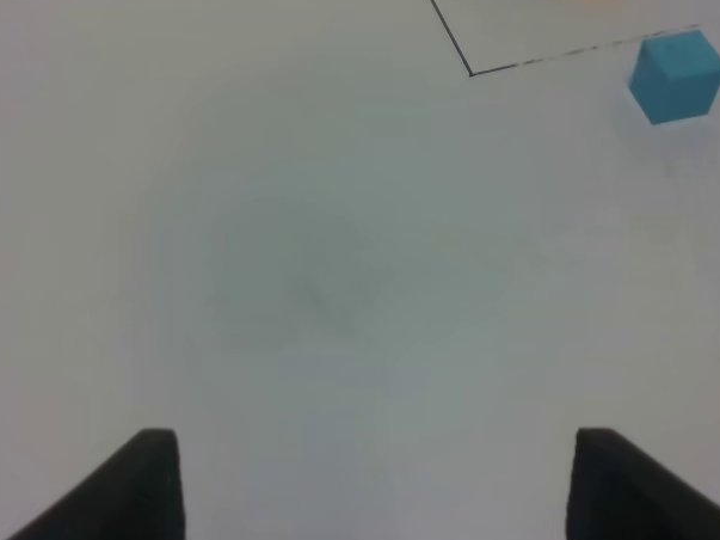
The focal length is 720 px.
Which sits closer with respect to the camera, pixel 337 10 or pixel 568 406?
pixel 568 406

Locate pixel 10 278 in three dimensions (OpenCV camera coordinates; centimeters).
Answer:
(-20.3, 0.5, 42.3)

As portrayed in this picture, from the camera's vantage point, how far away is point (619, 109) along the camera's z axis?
482mm

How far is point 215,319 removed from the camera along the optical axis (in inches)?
15.83

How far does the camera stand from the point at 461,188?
0.45m

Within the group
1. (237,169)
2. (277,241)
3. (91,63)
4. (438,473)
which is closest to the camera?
(438,473)

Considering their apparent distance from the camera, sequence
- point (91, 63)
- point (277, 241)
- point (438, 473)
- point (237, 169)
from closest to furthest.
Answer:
1. point (438, 473)
2. point (277, 241)
3. point (237, 169)
4. point (91, 63)

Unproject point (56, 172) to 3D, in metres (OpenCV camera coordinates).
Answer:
(-0.196, -0.063, 0.470)

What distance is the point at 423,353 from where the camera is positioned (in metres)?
0.38

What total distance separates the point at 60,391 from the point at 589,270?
293 millimetres

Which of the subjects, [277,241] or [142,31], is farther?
[142,31]

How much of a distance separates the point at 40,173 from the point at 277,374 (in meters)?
0.22

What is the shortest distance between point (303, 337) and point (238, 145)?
6.11 inches

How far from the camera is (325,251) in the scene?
0.43 m

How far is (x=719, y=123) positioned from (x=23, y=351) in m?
0.44

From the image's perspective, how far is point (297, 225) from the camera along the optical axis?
1.438 feet

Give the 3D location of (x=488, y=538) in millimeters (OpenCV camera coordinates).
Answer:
(58, 120, 329)

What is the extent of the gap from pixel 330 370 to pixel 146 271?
127 millimetres

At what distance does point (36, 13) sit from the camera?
1.877ft

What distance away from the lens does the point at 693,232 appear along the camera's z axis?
16.60 inches

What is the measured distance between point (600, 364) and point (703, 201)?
0.13 m

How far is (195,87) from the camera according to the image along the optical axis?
0.51m
